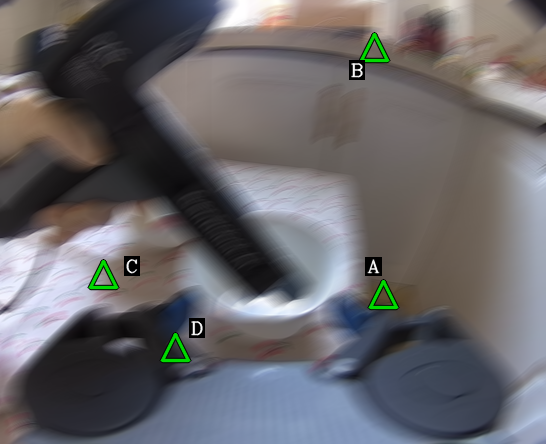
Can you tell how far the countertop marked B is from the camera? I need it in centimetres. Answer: The countertop marked B sits about 40.3 centimetres away.
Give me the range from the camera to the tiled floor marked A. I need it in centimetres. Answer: The depth is 83.2 centimetres.
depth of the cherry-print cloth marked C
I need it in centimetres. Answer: The cherry-print cloth marked C sits about 21.0 centimetres away.
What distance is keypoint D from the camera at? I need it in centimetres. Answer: The depth is 6.5 centimetres.
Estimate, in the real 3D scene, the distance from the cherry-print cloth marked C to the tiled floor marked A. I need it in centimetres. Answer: About 87.2 centimetres.
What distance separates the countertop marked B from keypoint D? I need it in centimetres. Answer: Around 61.4 centimetres.
